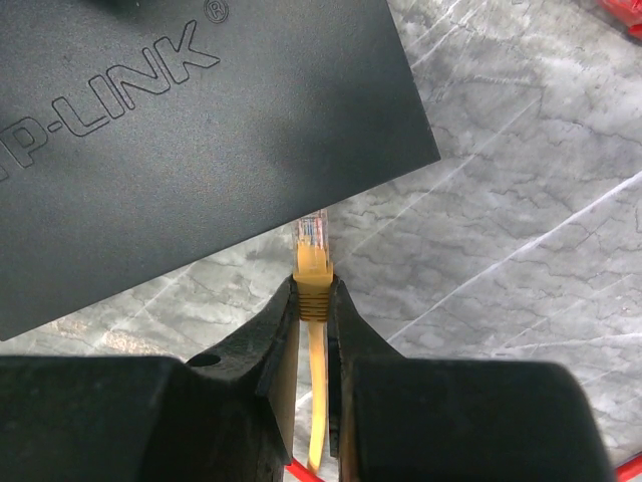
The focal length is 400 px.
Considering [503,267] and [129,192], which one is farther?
[503,267]

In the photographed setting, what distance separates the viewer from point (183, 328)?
163 millimetres

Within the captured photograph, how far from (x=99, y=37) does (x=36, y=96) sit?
0.079ft

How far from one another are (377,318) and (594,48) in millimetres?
112

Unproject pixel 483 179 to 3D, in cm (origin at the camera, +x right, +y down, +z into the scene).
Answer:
(5.1, -2.0, 12.9)

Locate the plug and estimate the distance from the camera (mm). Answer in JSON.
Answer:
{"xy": [312, 253], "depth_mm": 131}

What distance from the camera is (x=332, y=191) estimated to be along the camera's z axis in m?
0.108

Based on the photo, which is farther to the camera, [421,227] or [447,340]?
[447,340]

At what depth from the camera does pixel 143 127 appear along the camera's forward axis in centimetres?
10.1

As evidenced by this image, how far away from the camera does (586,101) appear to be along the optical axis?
0.117 metres

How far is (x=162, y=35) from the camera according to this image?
0.091 meters

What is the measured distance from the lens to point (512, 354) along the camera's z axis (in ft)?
0.532

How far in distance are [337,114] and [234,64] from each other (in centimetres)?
2.7

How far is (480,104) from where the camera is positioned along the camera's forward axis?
11.9 centimetres

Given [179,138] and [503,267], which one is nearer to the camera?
[179,138]

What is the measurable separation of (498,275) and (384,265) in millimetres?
42

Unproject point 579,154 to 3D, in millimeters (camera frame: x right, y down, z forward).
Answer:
(80, -27, 124)

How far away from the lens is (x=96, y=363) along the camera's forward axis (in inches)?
1.33
